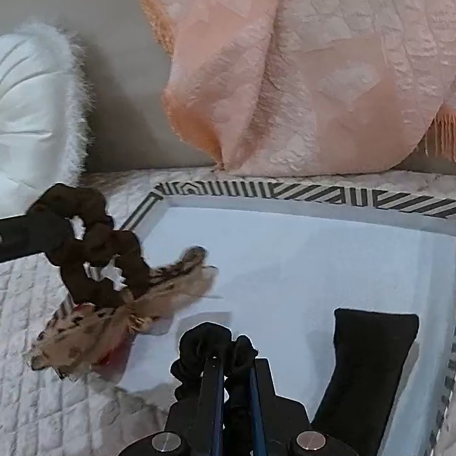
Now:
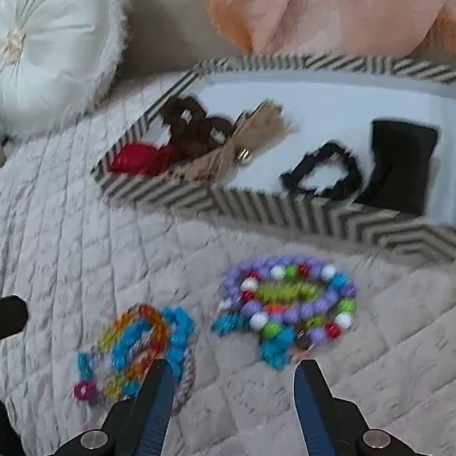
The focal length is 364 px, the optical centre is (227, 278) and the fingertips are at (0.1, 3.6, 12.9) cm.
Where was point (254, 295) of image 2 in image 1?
out of view
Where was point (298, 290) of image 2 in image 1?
out of view
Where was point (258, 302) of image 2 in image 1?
out of view
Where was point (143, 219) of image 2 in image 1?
[93, 398]
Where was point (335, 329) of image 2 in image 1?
out of view
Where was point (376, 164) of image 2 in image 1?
[337, 366]
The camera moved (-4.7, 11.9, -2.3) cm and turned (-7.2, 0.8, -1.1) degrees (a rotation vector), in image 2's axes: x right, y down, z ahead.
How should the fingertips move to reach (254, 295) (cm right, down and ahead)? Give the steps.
In image 1: out of view, so can't triangulate
Depth by eye ≈ 21.6 cm
Right of the camera = (x - centre x) · depth / focal length = (254 - 227) · 21.6 / 364 = 1.6 cm
Down from the camera = (y - centre y) · depth / focal length = (295 - 278) · 21.6 / 364 = 1.0 cm
Offset = (right, down, depth) - fingertips = (1.6, 1.0, 21.6) - (0.1, 3.6, 12.9) = (1.5, -2.6, 8.7) cm
Between the fingers? no
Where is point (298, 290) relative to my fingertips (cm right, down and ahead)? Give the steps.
In image 1: out of view, so can't triangulate
Depth by eye ≈ 22.0 cm
Right of the camera = (x - centre x) · depth / focal length = (298 - 227) · 22.0 / 364 = 4.3 cm
Down from the camera = (y - centre y) · depth / focal length = (290 - 278) · 22.0 / 364 = 0.7 cm
Offset = (right, down, depth) - fingertips = (4.3, 0.7, 22.0) - (0.1, 3.6, 12.9) = (4.2, -2.9, 9.1) cm
Between the fingers? no
